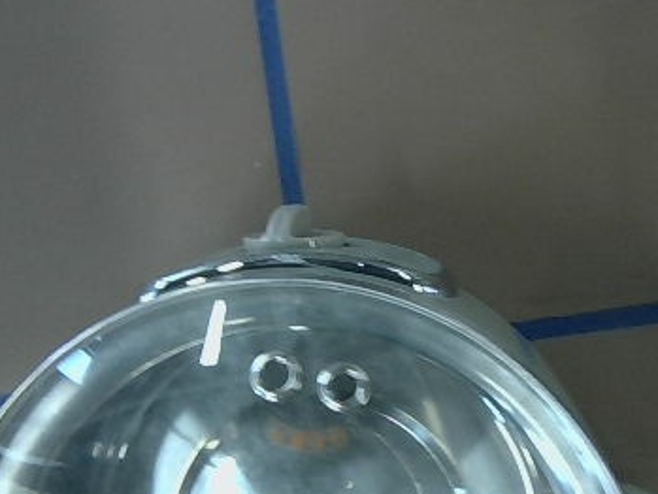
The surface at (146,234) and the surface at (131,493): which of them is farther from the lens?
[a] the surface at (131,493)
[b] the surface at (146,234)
[b] the surface at (146,234)
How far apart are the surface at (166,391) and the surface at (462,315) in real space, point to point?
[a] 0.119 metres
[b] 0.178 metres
[a] 0.119 metres
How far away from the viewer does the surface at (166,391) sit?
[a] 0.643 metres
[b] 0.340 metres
[b] 0.340 metres
